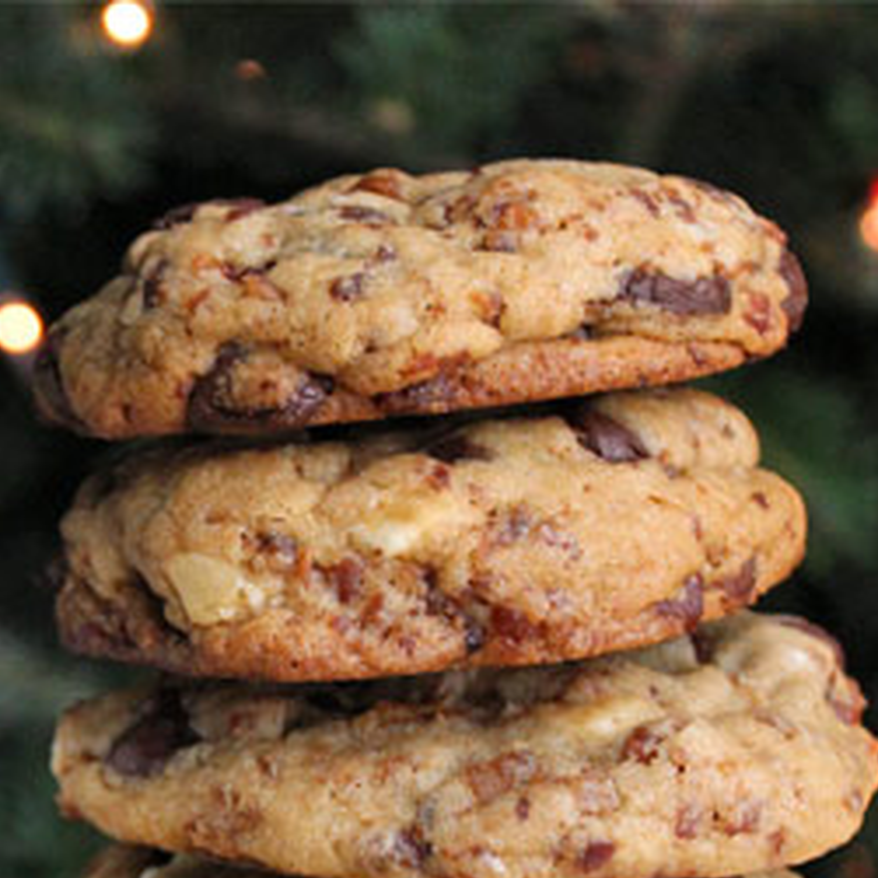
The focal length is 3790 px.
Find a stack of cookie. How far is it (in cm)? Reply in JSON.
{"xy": [435, 834], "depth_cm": 35.1}
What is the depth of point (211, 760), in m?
0.365
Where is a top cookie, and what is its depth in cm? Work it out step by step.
Position in the image: (421, 302)
Edge pixels: (43, 351), (792, 253)
Size in the image = sqrt((792 - 43)^2 + (351 - 253)^2) = 755 px
Actual size ≈ 7.0 cm
Depth = focal length * actual size / size in the image = 3790 * 7.0 / 755 = 35.1 cm
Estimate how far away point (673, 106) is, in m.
0.502
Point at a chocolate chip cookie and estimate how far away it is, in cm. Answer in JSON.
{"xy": [494, 767], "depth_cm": 35.3}
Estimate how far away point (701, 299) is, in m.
0.351
